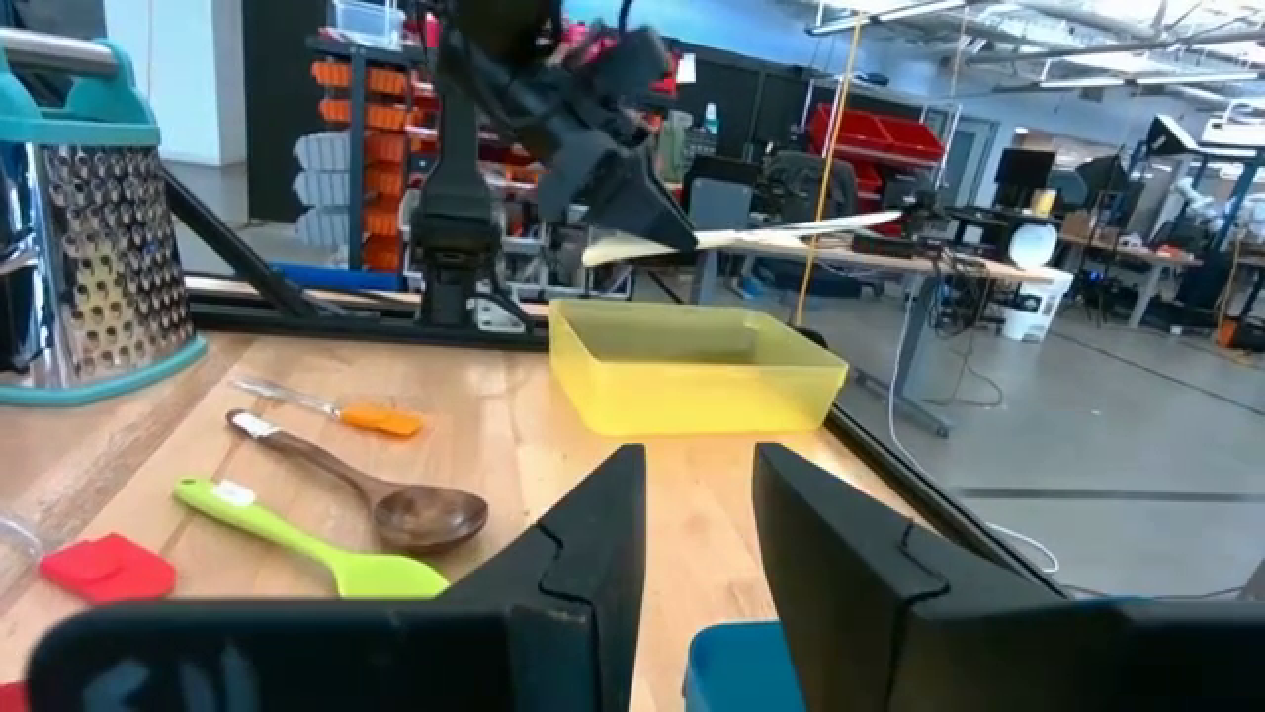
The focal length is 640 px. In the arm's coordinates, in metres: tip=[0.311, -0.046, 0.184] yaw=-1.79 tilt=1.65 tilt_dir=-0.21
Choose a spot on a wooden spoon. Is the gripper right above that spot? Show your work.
Wooden spoon: at (427, 517)
Where the gripper would land: below the image
Offset right in the image ≈ -0.112 m
Offset up in the image ≈ 0.232 m
Image right, in the arm's axes = (cos(yaw), sin(yaw)) = (cos(-1.79), sin(-1.79)) = (-0.217, -0.976)
Image up, in the arm's axes = (-sin(yaw), cos(yaw)) = (0.976, -0.217)
Move = offset right * image right + offset up * image up = -0.112 * (-0.217, -0.976) + 0.232 * (0.976, -0.217) = (0.251, 0.059) m
Target = tip + move = (0.311, -0.046) + (0.251, 0.059) = (0.562, 0.013) m
Length of the move = sqrt(0.251^2 + 0.059^2) = 0.258 m
Lined up (within 0.02 m)? 0.258 >= 0.02, so no
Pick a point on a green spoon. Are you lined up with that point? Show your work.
Green spoon: at (370, 574)
Where the gripper would land: below the image
Offset right in the image ≈ -0.123 m
Offset up in the image ≈ 0.176 m
Image right, in the arm's axes = (cos(yaw), sin(yaw)) = (cos(-1.79), sin(-1.79)) = (-0.217, -0.976)
Image up, in the arm's axes = (-sin(yaw), cos(yaw)) = (0.976, -0.217)
Move = offset right * image right + offset up * image up = -0.123 * (-0.217, -0.976) + 0.176 * (0.976, -0.217) = (0.198, 0.082) m
Target = tip + move = (0.311, -0.046) + (0.198, 0.082) = (0.509, 0.036) m
Length of the move = sqrt(0.198^2 + 0.082^2) = 0.214 m
Lined up (within 0.02 m)? 0.214 >= 0.02, so no
